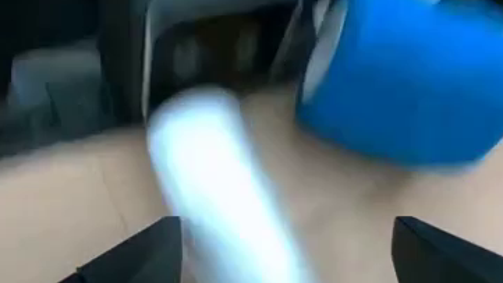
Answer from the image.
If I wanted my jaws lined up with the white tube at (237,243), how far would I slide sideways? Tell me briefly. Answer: I'd say 1.2 cm left.
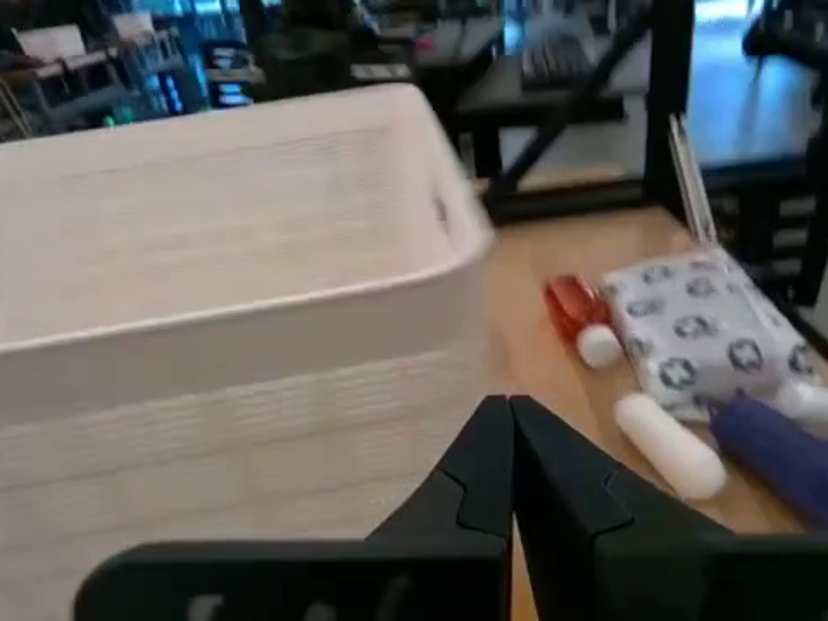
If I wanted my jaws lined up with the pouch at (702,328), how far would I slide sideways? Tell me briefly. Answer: I'd say 17.1 cm right.
